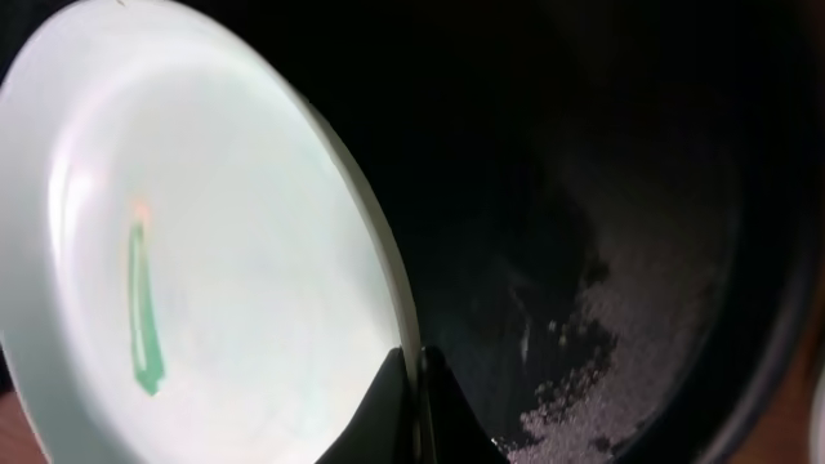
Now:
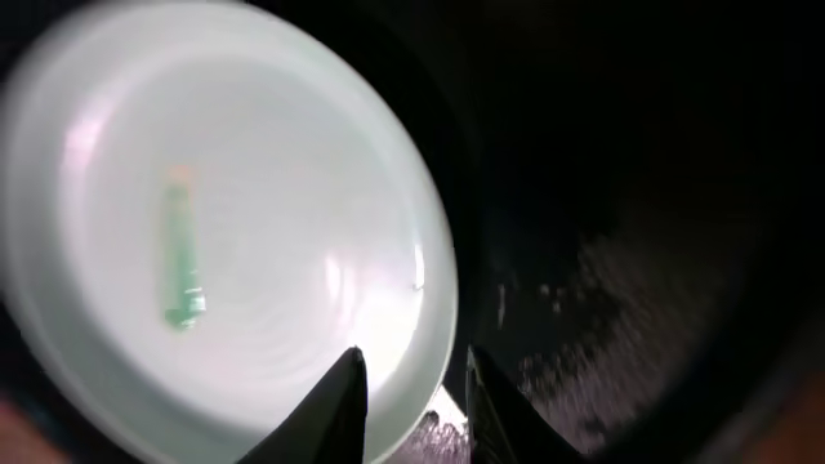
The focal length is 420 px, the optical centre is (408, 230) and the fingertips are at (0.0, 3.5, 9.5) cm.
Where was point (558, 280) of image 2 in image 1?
[563, 318]
